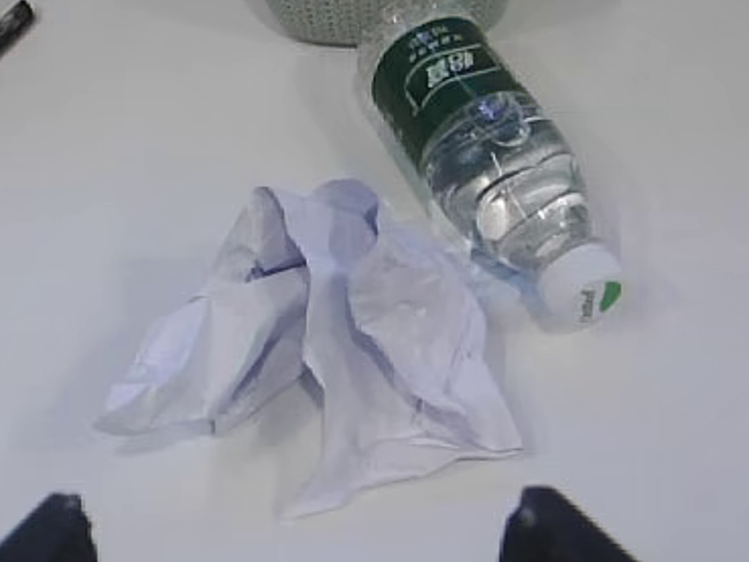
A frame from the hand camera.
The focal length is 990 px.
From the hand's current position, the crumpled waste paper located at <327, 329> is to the right.
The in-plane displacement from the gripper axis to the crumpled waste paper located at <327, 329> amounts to 1 in to the right and 3 in down.
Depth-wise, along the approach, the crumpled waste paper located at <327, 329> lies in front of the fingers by 9 in.
